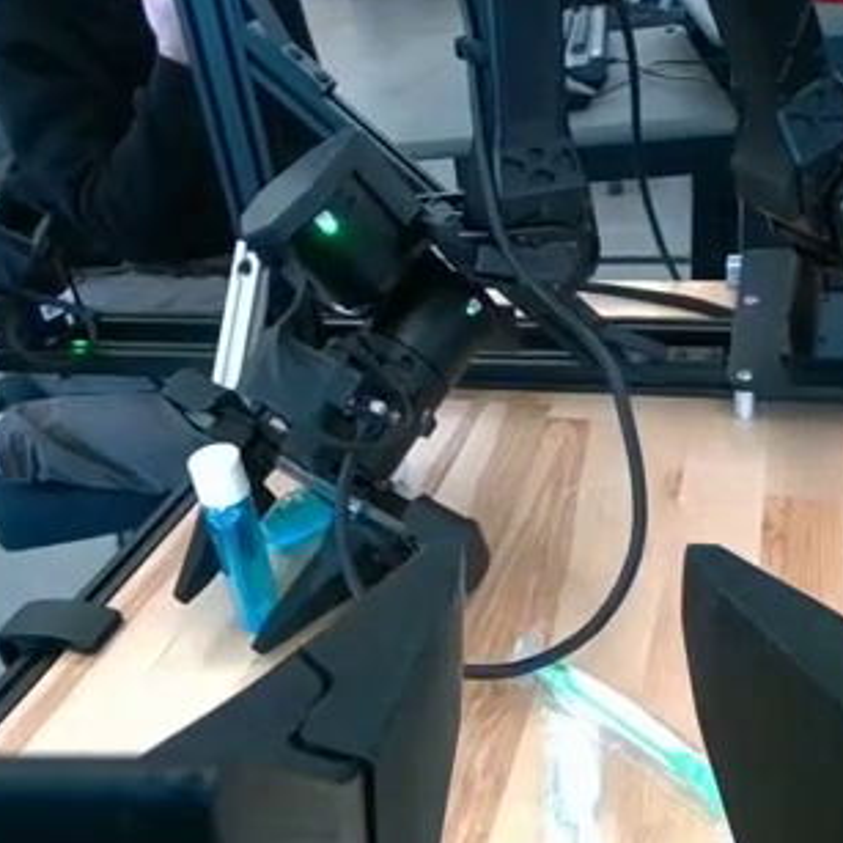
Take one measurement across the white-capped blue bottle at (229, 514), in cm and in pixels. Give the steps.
Actual size ≈ 9.2 cm
Opposite edges: (210, 445), (260, 628)
Size in pixels = √((260 - 210)² + (628 - 445)²) = 190 px
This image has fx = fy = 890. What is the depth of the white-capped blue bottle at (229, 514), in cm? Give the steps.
Distance from the camera = focal length · actual size / size in pixels = 890 · 9.2 / 190 = 43.1 cm
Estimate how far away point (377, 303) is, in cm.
42.9
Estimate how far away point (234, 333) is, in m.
0.573
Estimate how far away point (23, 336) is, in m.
0.707
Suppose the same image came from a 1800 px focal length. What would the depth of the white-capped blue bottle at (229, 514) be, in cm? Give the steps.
Distance from the camera = focal length · actual size / size in pixels = 1800 · 9.2 / 190 = 87.2 cm
